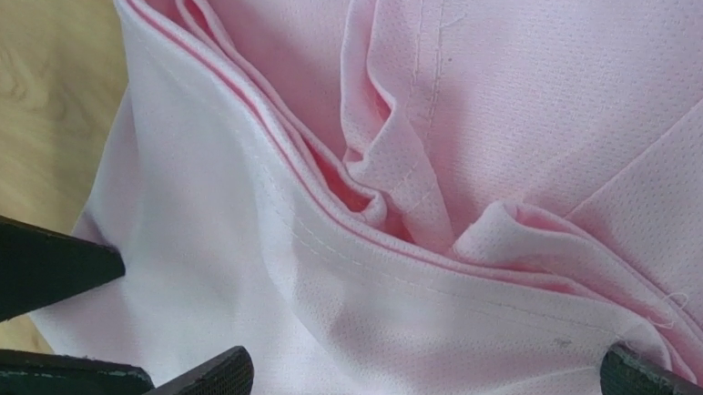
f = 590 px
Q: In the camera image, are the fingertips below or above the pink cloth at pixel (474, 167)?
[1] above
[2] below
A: 2
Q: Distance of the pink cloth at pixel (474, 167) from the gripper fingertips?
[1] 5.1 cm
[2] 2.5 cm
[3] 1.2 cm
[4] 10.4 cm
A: 1
